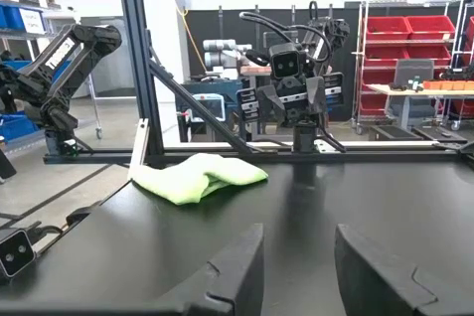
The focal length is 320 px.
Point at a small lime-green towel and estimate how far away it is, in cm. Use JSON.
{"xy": [185, 182], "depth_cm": 56.1}
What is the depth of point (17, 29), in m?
3.074
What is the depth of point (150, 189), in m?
0.595
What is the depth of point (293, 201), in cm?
56.0
